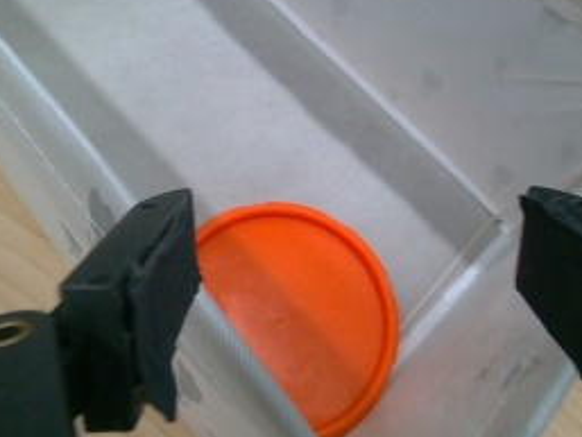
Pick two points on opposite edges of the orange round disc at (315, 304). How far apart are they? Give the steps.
True size ~ 14.6 cm
Opposite edges: (242, 207), (382, 393)
Apparent size = sqrt((382 - 242)**2 + (393 - 207)**2) = 233 px
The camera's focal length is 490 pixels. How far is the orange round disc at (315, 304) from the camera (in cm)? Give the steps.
Distance = focal length * true size / apparent size = 490 * 14.6 / 233 = 30.7 cm
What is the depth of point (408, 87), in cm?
40.8
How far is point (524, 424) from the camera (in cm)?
12.9
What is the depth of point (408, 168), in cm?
40.2
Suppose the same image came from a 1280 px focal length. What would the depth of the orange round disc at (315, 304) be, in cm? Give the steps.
Distance = focal length * true size / apparent size = 1280 * 14.6 / 233 = 80.2 cm
